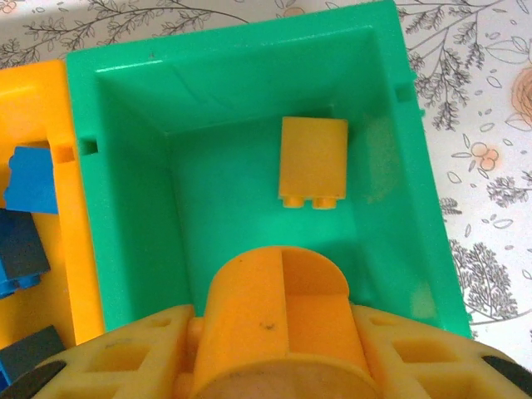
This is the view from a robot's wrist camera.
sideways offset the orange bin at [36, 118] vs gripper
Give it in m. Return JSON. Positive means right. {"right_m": -0.099}
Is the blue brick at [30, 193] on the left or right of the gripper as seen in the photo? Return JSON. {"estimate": "left"}
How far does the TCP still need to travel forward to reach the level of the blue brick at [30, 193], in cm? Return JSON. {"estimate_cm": 7.5}
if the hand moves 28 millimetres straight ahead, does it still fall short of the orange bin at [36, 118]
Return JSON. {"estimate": true}
